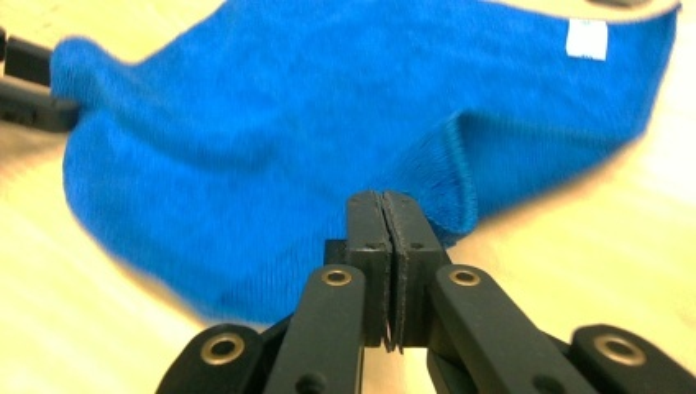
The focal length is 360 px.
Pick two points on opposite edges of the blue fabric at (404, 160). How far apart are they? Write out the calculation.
Physical size ≈ 28.0 cm
Endpoints: (64, 160), (601, 160)
Apparent size = 601 - 64 = 537 px
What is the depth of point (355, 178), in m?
0.18
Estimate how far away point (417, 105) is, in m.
0.20
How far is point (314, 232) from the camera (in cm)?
16.5
